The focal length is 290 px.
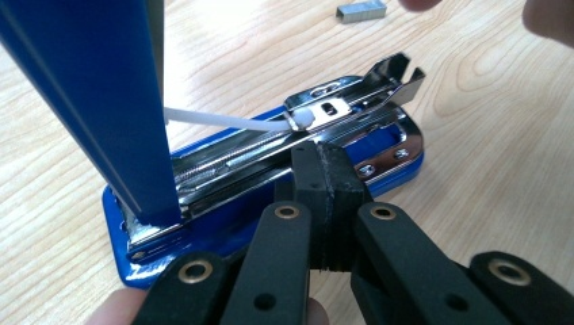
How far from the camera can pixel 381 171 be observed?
0.114m

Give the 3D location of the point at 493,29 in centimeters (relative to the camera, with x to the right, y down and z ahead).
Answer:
(15.6, -10.0, 21.8)

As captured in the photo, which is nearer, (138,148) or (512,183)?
(138,148)

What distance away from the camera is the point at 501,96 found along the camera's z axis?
0.573ft

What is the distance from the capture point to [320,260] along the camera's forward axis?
8.3 centimetres

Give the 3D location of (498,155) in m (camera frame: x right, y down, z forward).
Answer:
(0.109, -0.004, 0.149)

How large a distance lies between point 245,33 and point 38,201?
0.158 m

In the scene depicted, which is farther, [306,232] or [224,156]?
[224,156]

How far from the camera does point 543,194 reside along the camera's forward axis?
0.444 feet

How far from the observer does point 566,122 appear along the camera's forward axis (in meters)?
0.162

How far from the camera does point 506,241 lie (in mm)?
122

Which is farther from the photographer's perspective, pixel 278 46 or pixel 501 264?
pixel 278 46

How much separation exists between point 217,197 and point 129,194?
0.028 metres

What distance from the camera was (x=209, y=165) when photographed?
10.6 centimetres

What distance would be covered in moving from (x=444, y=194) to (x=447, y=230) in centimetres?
1.8

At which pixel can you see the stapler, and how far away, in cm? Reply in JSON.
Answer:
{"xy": [271, 168], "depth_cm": 10.6}

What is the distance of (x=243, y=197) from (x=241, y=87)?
93 mm

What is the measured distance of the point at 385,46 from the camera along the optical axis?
0.201 meters
